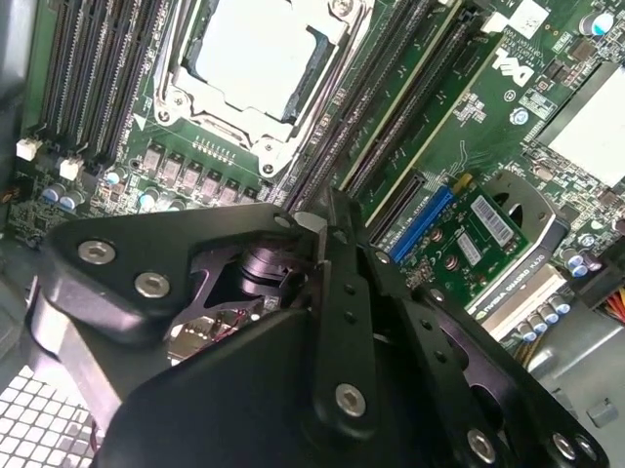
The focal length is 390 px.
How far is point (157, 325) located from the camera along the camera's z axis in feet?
0.227

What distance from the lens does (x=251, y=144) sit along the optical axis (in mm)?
189

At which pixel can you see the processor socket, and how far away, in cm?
[255, 58], 16.6 cm

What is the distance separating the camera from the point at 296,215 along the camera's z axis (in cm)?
14.1

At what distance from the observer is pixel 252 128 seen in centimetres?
18.4

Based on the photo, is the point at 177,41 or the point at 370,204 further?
the point at 370,204

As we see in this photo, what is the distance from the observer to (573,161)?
18.6 centimetres

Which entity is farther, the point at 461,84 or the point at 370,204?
the point at 370,204

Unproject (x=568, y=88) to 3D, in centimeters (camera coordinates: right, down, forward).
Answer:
(11.9, -6.6, 17.6)

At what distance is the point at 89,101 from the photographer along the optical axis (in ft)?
0.601

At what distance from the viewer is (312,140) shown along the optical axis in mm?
191

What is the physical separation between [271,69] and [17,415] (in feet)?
0.608

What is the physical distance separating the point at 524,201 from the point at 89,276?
151mm

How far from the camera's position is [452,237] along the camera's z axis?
0.179 meters

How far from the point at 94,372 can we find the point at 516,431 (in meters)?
0.091

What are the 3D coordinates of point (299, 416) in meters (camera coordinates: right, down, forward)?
(-0.002, 0.031, 0.065)

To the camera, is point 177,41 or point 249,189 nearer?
point 177,41

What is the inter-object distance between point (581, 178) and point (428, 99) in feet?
0.317
